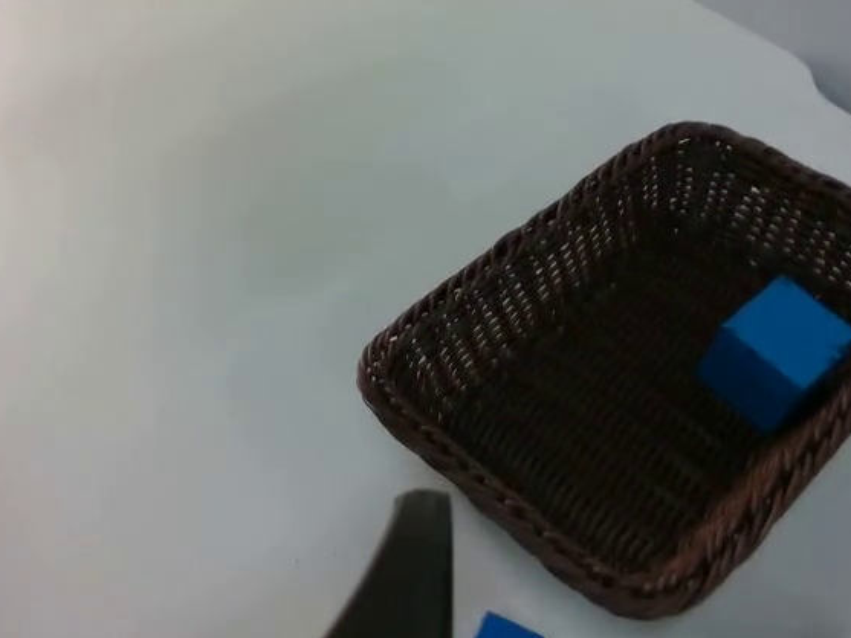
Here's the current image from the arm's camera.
What is the depth value of the blue block at (x=783, y=342) (cm)? A rough figure will do. Just the number. Answer: 46
What's the as-the-crow-flies distance from the basket at (x=538, y=377) to the blue block at (x=783, y=342) (cm)? A rough figure will do. Just the number. Answer: 13
What's the minimum gripper opening that fits around the blue block at (x=783, y=342) (cm)? A rough figure will do. Just the number. Answer: 7
